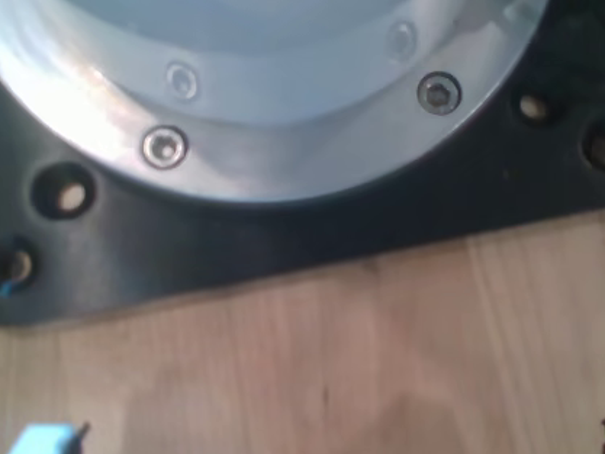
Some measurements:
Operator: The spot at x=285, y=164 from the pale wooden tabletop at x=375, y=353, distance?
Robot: 1.8 in
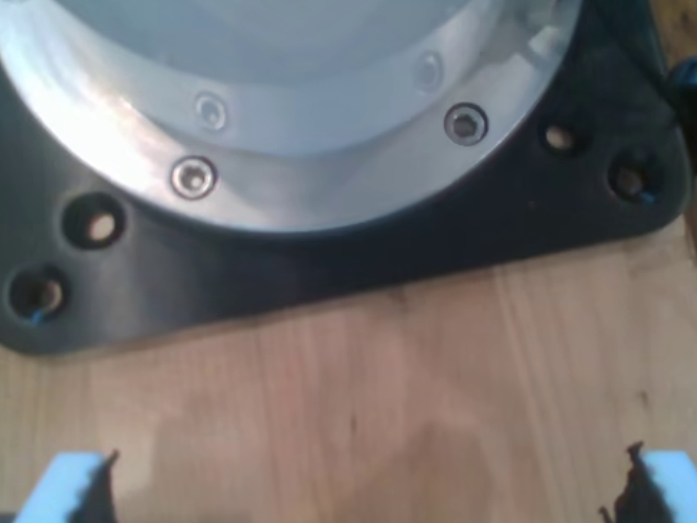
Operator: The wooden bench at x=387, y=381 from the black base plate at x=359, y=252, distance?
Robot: 1.1 in
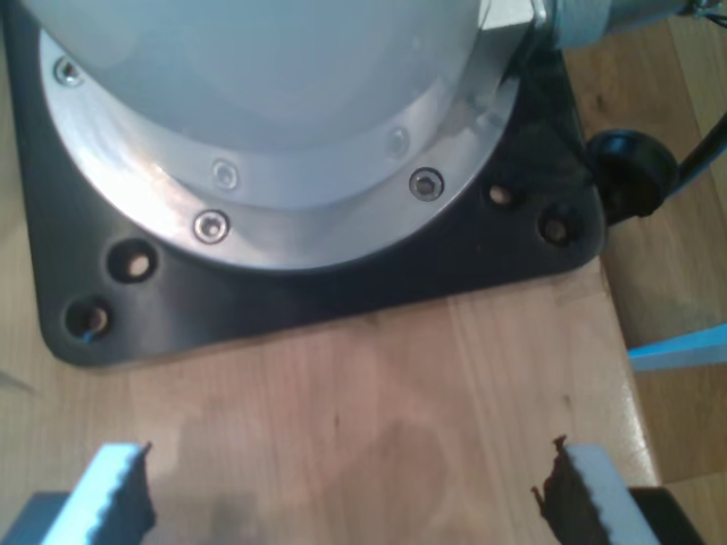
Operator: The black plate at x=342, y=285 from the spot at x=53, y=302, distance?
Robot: 2.9 in
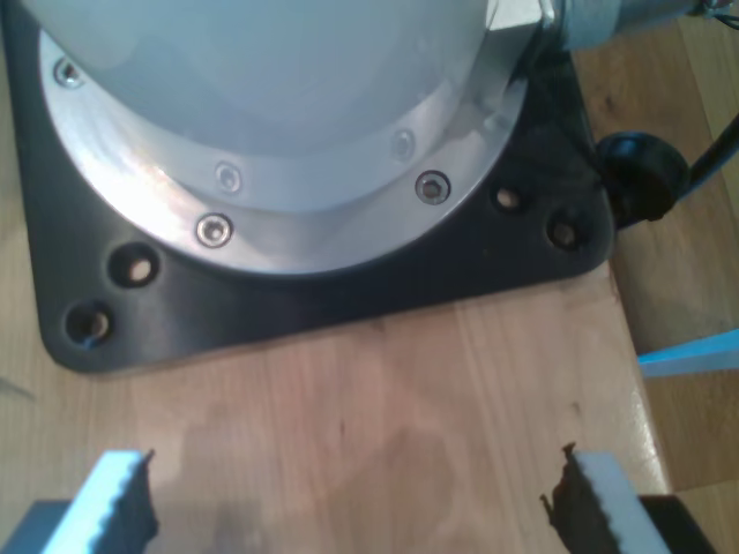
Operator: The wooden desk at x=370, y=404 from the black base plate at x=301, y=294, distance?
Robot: 1.4 in
